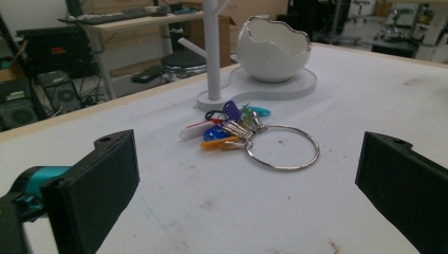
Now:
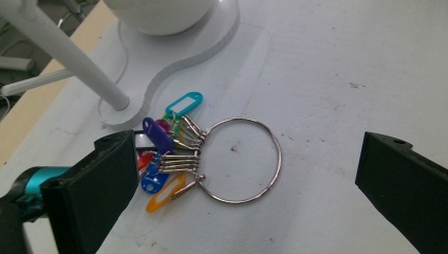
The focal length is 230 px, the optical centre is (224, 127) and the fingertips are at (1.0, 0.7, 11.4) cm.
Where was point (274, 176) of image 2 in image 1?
[307, 163]
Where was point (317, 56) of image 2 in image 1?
[369, 119]
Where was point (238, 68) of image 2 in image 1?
[303, 109]
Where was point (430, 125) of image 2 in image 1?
out of view
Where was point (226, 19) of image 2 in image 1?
[305, 84]
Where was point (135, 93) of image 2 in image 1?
[226, 96]
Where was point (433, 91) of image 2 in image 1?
out of view
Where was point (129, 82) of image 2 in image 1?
[225, 91]
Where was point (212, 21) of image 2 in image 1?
[295, 83]
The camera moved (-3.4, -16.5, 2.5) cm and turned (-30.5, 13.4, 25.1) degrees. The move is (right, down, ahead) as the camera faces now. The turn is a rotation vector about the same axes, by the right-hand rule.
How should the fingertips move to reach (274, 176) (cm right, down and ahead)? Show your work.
In image 1: (307, 163)
Lens distortion: small
Corrected for the turn = (307, 163) rotated by (30.5, -13.4, -25.1) degrees = (235, 11)
Parallax in y = 11 - 176 = -165 px
Pixels from centre = 11 - 127 = -116 px
Depth = (focal length · move down - pixels from centre · move ahead) / parallax = (230 · (-16.5) - (-116) · 2.5) / (-165) = (-3795 - (-290)) / (-165) = -3505 / (-165) = 21.2 cm
Right of the camera = (x - centre x) · depth / focal length = (274 - 224) · 21.2 / 230 = 4.6 cm
Down from the camera = (y - centre y) · depth / focal length = (176 - 127) · 21.2 / 230 = 4.5 cm
Offset = (right, down, depth) - fingertips = (4.6, 4.5, 21.2) - (1.0, 0.7, 11.4) = (3.6, 3.8, 9.8) cm
Is that point where the fingertips would close? no
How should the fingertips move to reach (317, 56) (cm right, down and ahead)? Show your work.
In image 1: (369, 119)
Lens distortion: small
Corrected for the turn = (369, 119) rotated by (30.5, -13.4, -25.1) degrees = (281, -69)
Parallax in y = -69 - 56 = -125 px
Pixels from centre = -69 - 127 = -196 px
Depth = (focal length · move down - pixels from centre · move ahead) / parallax = (230 · (-16.5) - (-196) · 2.5) / (-125) = (-3795 - (-490)) / (-125) = -3305 / (-125) = 26.4 cm
Right of the camera = (x - centre x) · depth / focal length = (317 - 224) · 26.4 / 230 = 10.7 cm
Down from the camera = (y - centre y) · depth / focal length = (56 - 127) · 26.4 / 230 = -8.1 cm
Offset = (right, down, depth) - fingertips = (10.7, -8.1, 26.4) - (1.0, 0.7, 11.4) = (9.7, -8.8, 15.0) cm
Is that point where the fingertips would close? no
